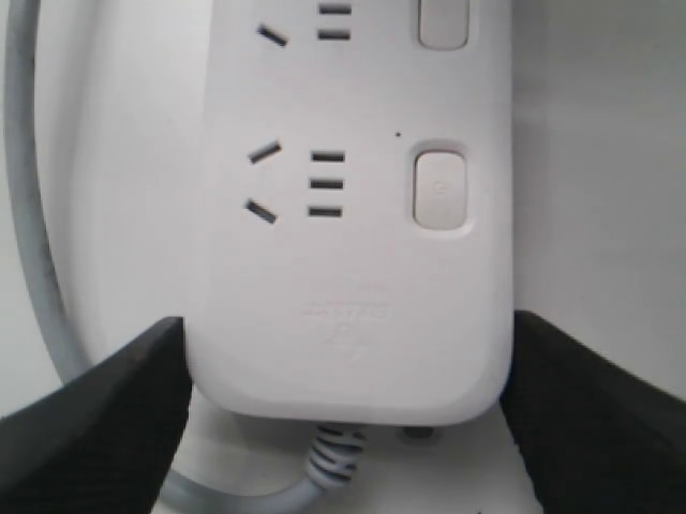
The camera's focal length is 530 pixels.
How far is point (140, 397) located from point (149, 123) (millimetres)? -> About 89mm.
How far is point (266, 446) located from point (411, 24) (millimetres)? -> About 107mm.
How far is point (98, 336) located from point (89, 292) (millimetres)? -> About 12mm.
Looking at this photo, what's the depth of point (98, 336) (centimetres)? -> About 13.9cm.
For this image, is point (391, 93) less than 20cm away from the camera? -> Yes.
